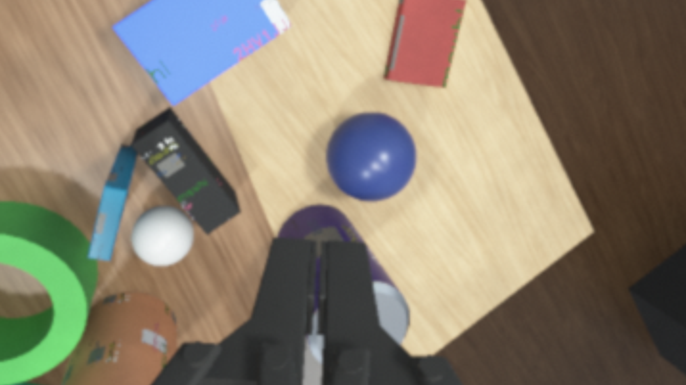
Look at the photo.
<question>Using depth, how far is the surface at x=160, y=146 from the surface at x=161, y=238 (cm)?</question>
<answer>6.5</answer>
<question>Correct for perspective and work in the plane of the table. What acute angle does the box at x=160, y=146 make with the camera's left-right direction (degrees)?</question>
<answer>60</answer>
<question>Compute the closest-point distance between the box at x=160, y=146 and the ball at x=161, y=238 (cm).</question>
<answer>0.7</answer>
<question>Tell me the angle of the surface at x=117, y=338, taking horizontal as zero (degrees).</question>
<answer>90</answer>
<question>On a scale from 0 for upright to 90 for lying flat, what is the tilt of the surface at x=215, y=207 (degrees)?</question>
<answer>90</answer>
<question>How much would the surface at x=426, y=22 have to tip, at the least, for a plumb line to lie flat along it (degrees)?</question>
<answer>90</answer>
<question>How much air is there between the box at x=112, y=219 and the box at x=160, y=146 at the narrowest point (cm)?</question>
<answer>0.7</answer>
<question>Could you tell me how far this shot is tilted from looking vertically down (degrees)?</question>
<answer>29</answer>
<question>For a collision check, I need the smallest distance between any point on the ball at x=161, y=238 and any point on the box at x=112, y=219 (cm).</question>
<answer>1.0</answer>
